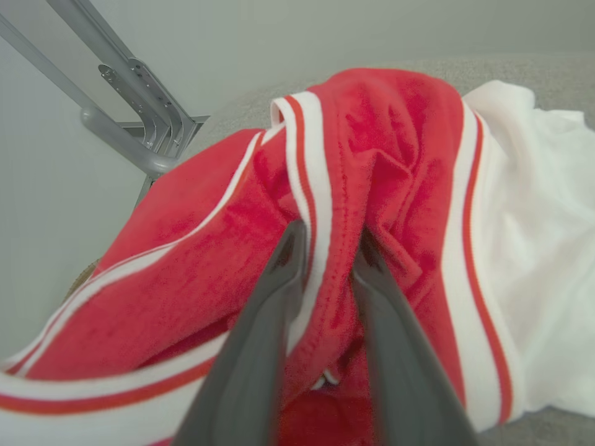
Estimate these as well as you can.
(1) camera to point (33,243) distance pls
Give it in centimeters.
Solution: 39.0 centimeters.
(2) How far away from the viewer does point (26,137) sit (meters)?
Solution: 0.387 meters.
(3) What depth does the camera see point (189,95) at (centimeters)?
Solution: 59.5 centimeters.
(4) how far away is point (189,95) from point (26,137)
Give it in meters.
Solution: 0.286 meters.
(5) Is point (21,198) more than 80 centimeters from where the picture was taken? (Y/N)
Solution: N.
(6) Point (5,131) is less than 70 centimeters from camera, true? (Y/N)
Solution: Y.
